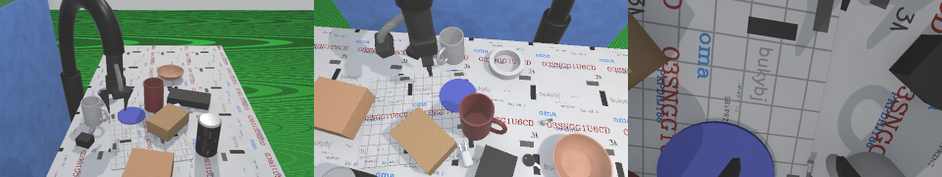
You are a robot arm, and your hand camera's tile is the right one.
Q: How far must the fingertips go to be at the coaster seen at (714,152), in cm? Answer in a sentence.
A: From the end effector fingertips to the coaster seen at (714,152) it is 9.5 cm.
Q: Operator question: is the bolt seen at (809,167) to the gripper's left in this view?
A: Nope
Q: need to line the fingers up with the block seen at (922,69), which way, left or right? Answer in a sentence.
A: The block seen at (922,69) lies to the gripper's right.
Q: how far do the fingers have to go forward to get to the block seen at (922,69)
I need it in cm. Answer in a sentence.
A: For the fingertips to be even with the block seen at (922,69), the arm must advance 5.2 cm.
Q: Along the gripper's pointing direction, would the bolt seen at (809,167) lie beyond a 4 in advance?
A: Nope
